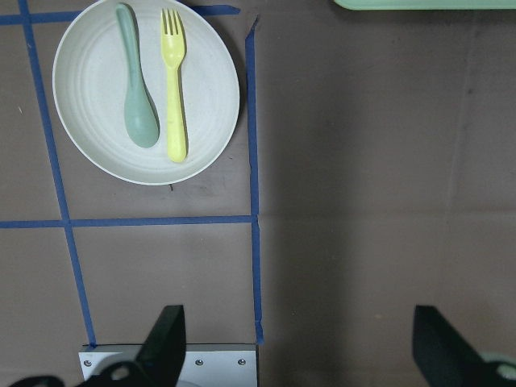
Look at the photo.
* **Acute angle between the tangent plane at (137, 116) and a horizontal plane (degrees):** 13
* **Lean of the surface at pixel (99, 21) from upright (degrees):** 50
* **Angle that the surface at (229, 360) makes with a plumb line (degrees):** 90
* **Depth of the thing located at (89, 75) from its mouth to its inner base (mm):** 22
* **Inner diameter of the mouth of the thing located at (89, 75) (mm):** 199
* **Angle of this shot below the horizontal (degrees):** 72
